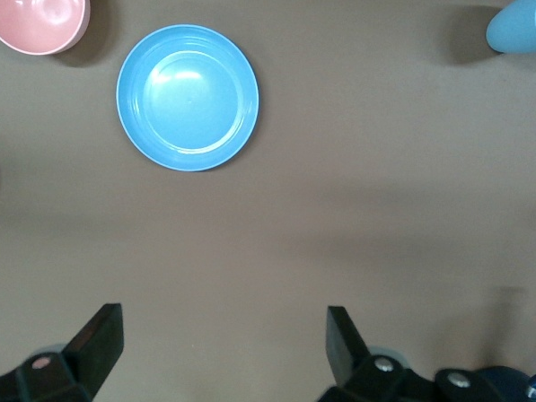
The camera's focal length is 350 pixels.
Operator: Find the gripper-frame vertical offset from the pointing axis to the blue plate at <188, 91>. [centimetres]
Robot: up 15.7 centimetres
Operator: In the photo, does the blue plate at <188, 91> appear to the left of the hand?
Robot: yes
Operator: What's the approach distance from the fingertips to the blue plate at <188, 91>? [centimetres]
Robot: about 35.2 centimetres
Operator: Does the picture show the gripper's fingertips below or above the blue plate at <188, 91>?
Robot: below
